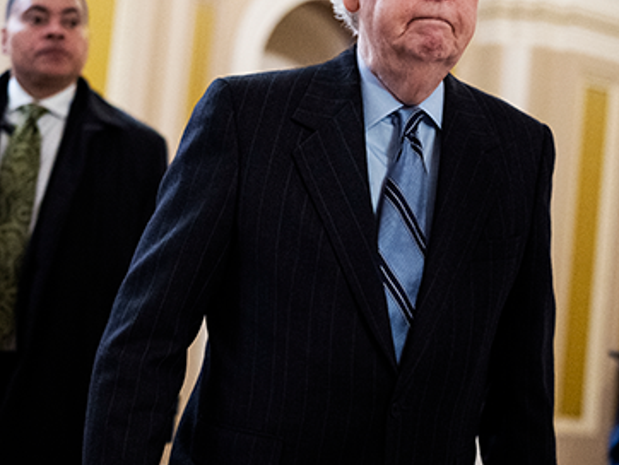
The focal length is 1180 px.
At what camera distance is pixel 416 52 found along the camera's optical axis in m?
1.65

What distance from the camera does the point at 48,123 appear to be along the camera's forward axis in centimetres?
296

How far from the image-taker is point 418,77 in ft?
5.59

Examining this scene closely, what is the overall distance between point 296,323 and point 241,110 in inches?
12.2

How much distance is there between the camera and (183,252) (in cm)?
158

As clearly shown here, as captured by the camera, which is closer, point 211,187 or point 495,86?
point 211,187

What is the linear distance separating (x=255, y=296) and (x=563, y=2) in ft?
25.3

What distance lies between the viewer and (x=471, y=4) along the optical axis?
1695 mm

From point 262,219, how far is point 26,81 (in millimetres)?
1529

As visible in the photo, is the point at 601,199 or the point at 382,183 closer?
the point at 382,183

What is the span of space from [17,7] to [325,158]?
1.59 meters

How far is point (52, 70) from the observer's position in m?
2.93

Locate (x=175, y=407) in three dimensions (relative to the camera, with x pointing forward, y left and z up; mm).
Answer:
(1705, 192, -252)

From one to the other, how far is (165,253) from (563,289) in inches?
302

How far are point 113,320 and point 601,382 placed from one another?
797 cm

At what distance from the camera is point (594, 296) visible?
912 cm

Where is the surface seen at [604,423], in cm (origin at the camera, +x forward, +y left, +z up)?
(912, -232, -151)

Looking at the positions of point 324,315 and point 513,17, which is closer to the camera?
point 324,315

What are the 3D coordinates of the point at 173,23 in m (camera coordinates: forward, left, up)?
(7.37, 0.84, 1.29)

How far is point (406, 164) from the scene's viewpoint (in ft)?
5.66

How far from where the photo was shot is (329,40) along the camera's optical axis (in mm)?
10311
